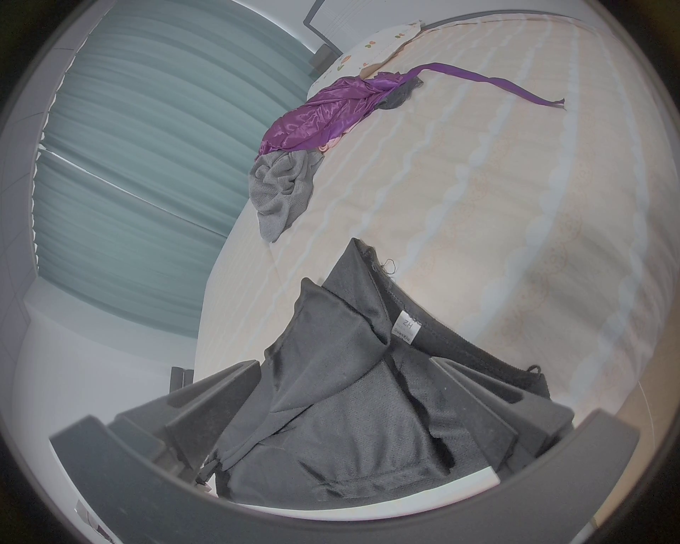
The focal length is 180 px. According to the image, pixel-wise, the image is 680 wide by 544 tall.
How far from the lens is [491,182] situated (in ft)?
0.375

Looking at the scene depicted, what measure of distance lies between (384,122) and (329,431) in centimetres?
42.4

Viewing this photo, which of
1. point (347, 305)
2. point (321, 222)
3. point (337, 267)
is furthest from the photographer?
point (321, 222)

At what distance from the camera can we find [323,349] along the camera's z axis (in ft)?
0.548

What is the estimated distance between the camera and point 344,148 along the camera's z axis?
32.5 centimetres

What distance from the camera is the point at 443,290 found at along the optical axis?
4.83 inches

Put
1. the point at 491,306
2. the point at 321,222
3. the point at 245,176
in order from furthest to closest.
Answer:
the point at 245,176, the point at 321,222, the point at 491,306

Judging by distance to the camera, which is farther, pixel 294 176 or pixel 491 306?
pixel 294 176

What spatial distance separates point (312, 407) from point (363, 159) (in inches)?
12.98

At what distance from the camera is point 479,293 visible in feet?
0.341

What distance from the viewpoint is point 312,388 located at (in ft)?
0.509

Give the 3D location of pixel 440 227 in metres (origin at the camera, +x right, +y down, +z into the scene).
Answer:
(0.084, -0.038, 0.140)

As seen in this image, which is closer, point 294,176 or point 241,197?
point 294,176

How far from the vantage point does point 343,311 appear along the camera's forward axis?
16.8 cm

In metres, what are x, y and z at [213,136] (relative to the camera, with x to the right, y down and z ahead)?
(-0.929, -0.998, 0.986)

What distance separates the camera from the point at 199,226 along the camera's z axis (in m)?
1.338

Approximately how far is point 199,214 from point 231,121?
789 mm

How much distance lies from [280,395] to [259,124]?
5.331ft

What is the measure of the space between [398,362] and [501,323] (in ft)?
0.242

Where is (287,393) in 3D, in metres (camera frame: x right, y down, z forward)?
(-0.057, 0.132, 0.174)

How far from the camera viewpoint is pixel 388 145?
22.5 cm

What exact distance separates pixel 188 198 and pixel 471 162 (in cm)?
177.0

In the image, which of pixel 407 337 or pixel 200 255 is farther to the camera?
pixel 200 255
